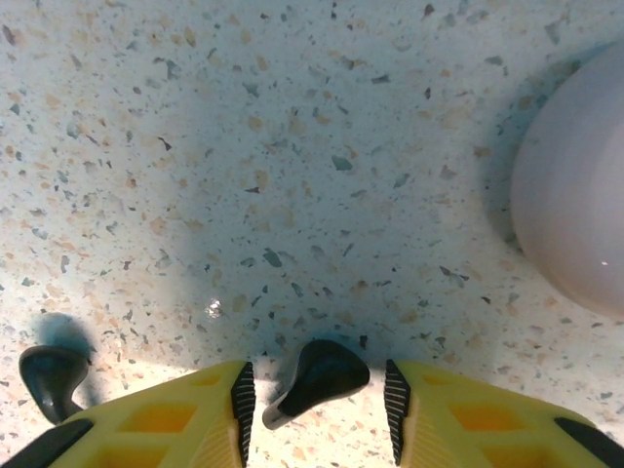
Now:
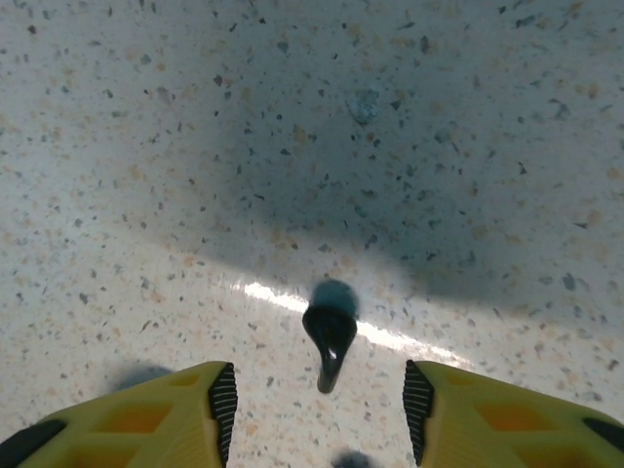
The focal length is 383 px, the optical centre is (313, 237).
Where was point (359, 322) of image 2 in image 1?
[96, 353]
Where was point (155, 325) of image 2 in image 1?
out of view
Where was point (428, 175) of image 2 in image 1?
[81, 176]
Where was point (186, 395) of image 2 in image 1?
on the gripper
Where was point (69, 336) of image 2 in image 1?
out of view
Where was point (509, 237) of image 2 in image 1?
[188, 223]
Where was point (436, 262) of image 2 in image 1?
[134, 270]
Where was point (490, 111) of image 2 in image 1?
[104, 89]
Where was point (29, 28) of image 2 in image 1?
out of view
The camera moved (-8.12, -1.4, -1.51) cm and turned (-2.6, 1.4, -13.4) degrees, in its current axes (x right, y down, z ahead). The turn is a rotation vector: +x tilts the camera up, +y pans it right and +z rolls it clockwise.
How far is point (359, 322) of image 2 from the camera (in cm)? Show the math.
Match in image 1: (96, 353)
Lens distortion: small
Corrected for the turn = (96, 353) rotated by (2.6, -1.4, 13.4) degrees = (66, 282)
Disparity in x = 66 − 359 = -293 px
Pixels from centre = 66 − 313 = -247 px
Depth = (focal length × move right − pixels from centre × move ahead) / disparity = (383 × (-8.12) − (-247) × (-1.51)) / (-293) = (-3109.96 − 372.97) / (-293) = -3482.93 / (-293) = 11.9 cm
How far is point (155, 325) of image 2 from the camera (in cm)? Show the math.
Match in image 1: out of view, so can't triangulate
Depth by eye ≈ 13.3 cm
